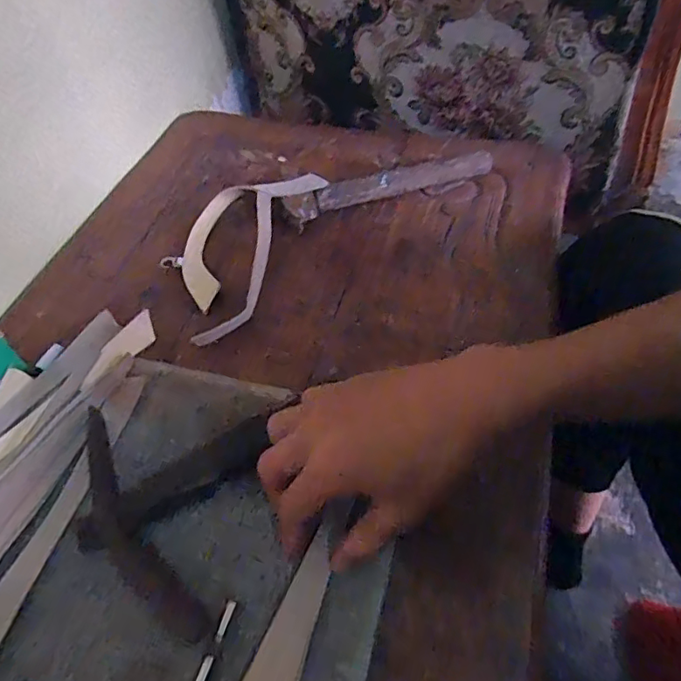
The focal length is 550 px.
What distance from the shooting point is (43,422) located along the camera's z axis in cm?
37.9

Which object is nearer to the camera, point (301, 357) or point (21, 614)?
point (21, 614)

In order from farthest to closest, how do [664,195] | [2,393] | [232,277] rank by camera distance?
[664,195] > [232,277] > [2,393]

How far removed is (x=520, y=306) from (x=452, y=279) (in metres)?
0.061

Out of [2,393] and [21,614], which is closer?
[21,614]

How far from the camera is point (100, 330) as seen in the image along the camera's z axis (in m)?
0.434

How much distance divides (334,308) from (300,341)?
42mm

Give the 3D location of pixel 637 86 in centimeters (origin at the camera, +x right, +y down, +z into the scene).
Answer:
(28.3, -24.2, 49.7)

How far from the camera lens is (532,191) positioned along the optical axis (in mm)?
526

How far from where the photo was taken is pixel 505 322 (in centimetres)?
42.1

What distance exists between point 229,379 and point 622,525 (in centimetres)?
59.5

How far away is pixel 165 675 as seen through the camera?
0.945 ft

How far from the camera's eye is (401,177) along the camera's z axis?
0.524 m

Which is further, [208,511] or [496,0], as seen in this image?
[496,0]

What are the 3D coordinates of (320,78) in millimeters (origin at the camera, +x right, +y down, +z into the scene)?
(-24, -322, 650)

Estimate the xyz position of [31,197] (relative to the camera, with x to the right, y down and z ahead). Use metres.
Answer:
(-0.267, -0.125, 0.474)

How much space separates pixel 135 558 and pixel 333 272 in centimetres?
26.2

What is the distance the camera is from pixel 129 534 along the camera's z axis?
32.9 cm

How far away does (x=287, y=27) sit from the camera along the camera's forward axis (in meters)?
0.614

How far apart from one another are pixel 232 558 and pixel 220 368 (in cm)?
13.8

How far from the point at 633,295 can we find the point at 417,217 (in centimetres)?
19.7

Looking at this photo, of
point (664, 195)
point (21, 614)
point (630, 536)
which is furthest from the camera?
point (664, 195)

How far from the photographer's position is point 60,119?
19.10 inches
